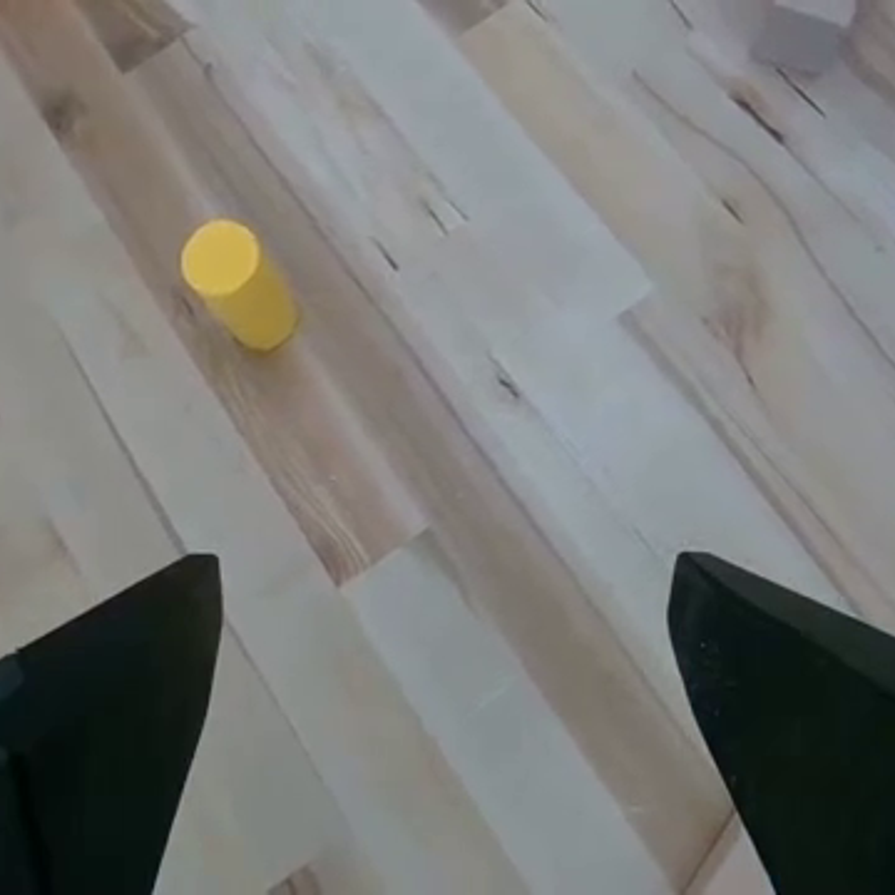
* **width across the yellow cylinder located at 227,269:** 1.1 inches
